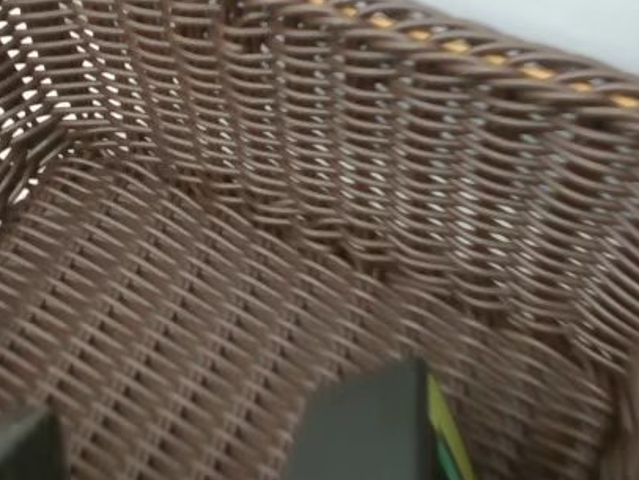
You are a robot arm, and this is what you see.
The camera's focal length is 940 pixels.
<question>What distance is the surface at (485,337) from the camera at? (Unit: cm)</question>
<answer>Approximately 32.4 cm.</answer>
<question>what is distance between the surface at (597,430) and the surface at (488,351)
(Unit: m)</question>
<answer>Roughly 0.043 m.</answer>
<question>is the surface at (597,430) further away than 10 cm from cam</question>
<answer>yep</answer>
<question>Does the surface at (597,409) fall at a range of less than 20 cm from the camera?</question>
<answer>nope</answer>
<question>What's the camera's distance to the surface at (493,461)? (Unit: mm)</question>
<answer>Looks like 304 mm.</answer>
